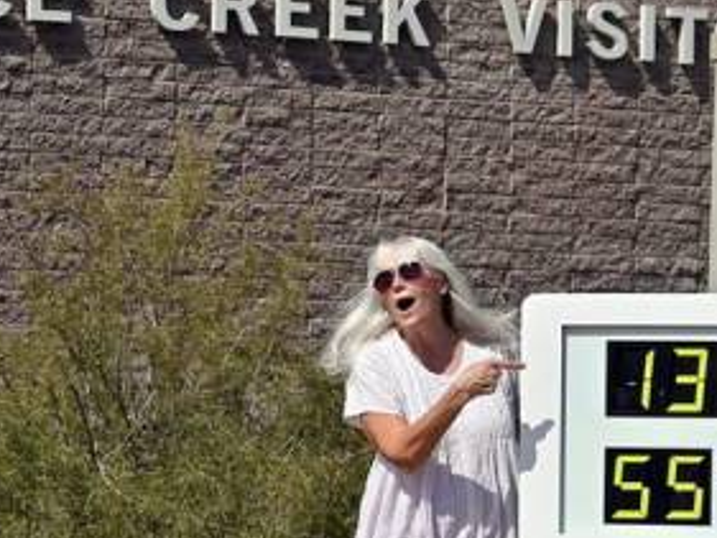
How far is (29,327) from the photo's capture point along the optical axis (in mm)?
16334

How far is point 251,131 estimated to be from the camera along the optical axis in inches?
683

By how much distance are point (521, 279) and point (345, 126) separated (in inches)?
53.7

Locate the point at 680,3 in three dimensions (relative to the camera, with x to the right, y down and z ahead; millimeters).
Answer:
(1789, -1476, 18657)

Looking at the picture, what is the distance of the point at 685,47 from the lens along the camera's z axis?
18602 mm

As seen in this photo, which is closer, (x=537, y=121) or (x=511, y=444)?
(x=511, y=444)

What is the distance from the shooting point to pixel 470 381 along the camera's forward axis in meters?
8.50

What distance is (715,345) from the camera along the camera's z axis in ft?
28.4

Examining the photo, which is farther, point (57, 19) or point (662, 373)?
point (57, 19)

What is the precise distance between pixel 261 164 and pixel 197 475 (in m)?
3.83

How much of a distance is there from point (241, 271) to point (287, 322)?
39cm

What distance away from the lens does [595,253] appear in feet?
60.2

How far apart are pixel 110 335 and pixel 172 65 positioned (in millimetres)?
2889

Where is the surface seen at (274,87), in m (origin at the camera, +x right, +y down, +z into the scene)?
(-0.44, -0.94, 17.41)

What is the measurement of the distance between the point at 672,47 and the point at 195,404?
511cm

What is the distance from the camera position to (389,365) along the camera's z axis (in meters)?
8.67

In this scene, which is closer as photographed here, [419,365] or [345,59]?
[419,365]

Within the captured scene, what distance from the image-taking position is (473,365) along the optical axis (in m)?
8.57

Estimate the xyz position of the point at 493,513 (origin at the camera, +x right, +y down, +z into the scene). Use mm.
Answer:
(353, 639, 8710)

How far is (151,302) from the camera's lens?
15.0 meters

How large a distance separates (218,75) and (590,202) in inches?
92.0
